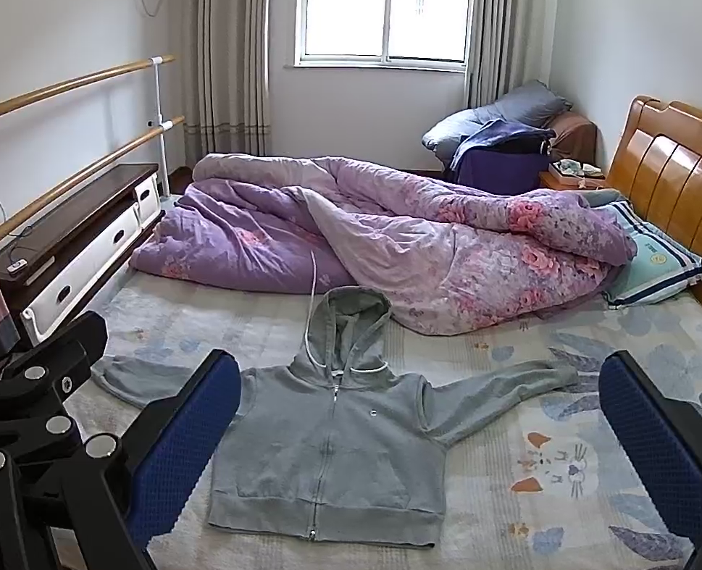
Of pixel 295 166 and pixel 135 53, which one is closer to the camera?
pixel 295 166

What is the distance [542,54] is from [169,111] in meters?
3.009

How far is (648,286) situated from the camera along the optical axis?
1.148m

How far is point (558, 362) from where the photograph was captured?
3.274 ft

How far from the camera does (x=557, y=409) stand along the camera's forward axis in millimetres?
870

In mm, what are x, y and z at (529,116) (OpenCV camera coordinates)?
(1115, -1055, 2499)

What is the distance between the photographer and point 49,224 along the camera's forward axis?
1.868m

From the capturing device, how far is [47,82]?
1.807 metres

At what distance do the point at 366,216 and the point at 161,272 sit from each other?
0.688 m

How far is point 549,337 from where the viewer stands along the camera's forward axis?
1.087m

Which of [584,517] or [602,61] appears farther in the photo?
[602,61]

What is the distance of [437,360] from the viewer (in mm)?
1044

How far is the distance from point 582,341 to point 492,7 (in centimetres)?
268.3

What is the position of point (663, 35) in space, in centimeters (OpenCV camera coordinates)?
(137.7, -109.5, 138.9)

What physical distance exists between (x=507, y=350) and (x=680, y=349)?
0.510 meters

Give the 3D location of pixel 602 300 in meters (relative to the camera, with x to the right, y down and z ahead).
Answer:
(0.756, 0.064, 1.203)

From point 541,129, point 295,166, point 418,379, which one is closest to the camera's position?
point 418,379

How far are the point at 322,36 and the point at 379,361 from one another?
2934 mm

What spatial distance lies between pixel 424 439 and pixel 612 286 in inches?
31.69

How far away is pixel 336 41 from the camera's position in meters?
3.087

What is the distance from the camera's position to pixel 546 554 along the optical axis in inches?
23.43

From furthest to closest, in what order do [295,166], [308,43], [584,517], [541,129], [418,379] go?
[308,43] > [541,129] > [295,166] > [418,379] > [584,517]

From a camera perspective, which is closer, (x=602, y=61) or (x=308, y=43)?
(x=602, y=61)
